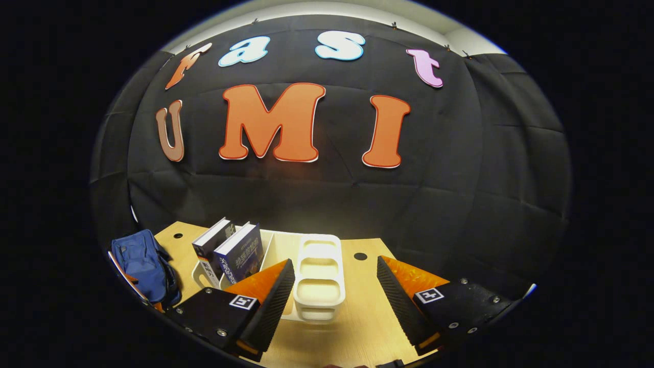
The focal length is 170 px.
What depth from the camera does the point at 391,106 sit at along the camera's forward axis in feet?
1.476

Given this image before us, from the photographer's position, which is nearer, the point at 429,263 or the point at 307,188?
the point at 307,188

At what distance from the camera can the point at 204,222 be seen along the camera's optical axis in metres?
0.580

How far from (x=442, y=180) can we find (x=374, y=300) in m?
0.568

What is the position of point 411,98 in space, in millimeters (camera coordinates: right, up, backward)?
(300, 362, -441)

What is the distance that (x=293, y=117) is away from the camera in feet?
1.453

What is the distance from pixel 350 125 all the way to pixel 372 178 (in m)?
0.212

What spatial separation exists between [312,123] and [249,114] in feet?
0.681

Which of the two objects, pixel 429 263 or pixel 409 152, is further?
pixel 429 263

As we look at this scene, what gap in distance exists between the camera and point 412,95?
1.435ft

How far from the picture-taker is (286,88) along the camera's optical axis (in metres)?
0.409

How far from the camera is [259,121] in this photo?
438 millimetres

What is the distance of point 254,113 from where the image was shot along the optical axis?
1.398ft

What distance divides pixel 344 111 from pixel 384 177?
284 mm

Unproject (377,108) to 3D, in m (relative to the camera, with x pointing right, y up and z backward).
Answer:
(0.163, 0.290, -0.451)

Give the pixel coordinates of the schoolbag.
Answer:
(140, 263)

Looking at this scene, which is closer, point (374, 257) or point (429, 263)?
point (374, 257)

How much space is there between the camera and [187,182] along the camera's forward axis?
1.671 ft

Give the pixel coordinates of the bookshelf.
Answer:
[319, 271]
